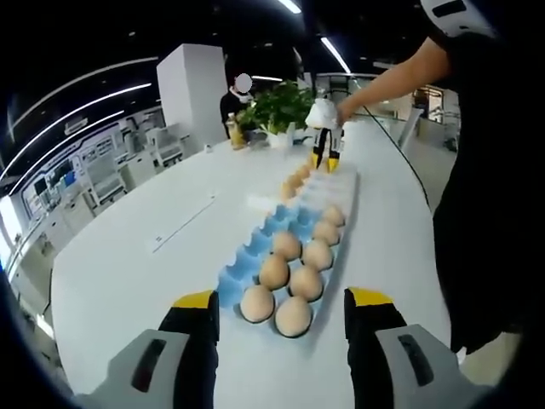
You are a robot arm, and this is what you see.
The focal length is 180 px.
Check whether the distance from the camera to the paper strip at <183, 223> is below 20 centimeters. (Y/N) -> N
Tell me: the potted plant at <277, 106> or the long white table at <128, 264>, which is nearer the camera? -> the long white table
Is the camera closer to the bottle at <232, 132> than to the spot at <318, 284>? (Y/N) -> N
As seen in the photo, which lies farther from the camera: the blue egg tray at <247, 256> or the white tray at <341, 183>? -> the white tray
What's the spatial distance between the white tray at <341, 183> and the paper strip at <183, 223>? -> 40.3 centimeters
The spot at <275, 310> and the bottle at <232, 132>: distance? -> 91.4 centimeters
how far away is the blue egg tray at <247, 256> from the potted plant at <277, 106> -> 63.4 centimeters
